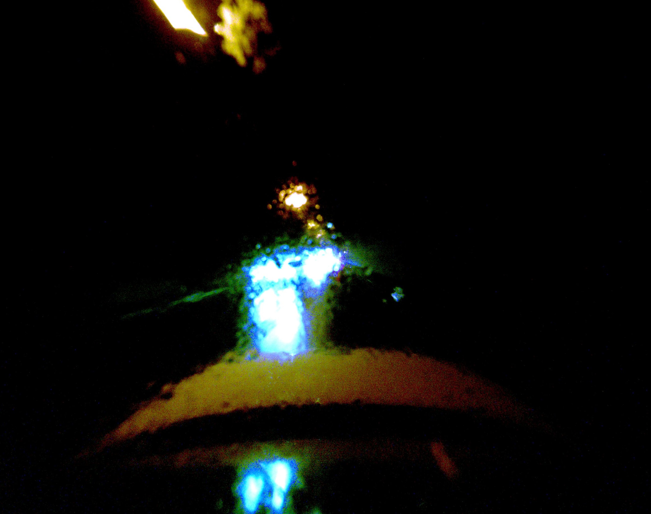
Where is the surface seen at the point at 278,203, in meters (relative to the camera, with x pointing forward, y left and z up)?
(15.49, 3.30, 3.25)

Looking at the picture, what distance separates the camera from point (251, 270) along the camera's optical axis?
63.7ft

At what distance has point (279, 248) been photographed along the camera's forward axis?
604 inches

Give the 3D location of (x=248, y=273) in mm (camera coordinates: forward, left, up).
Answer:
(19033, 6406, -1411)

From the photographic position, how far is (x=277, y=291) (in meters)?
15.1

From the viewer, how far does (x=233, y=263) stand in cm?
1650

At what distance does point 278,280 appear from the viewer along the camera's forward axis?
1511cm

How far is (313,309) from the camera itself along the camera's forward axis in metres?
7.03

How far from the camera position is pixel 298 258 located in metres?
15.4

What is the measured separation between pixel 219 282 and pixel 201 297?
15.5 ft

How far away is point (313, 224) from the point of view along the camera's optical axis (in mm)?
24700

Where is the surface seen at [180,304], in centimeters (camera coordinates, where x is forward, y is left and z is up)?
(823, 503, -163)

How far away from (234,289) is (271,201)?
18.6ft

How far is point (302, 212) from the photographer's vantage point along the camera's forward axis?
18.9m
